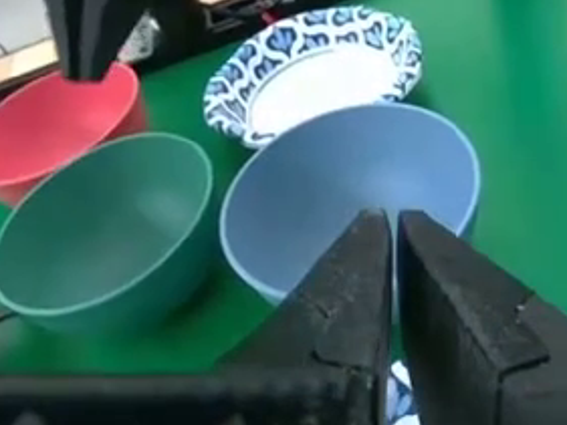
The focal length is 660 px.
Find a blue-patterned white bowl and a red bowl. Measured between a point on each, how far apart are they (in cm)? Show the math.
Blue-patterned white bowl: at (329, 59), depth ≈ 59.0 cm
Red bowl: at (59, 115), depth ≈ 58.1 cm
Difference across the image ≈ 24.6 cm
Depth difference = 59.0 − 58.1 = 0.9 cm
Total distance = √(difference across the image² + depth difference²) = √(24.6² + 0.9²) = 24.6 cm
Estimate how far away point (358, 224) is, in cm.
9.8
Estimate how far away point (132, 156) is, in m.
0.471
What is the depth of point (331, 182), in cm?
43.0
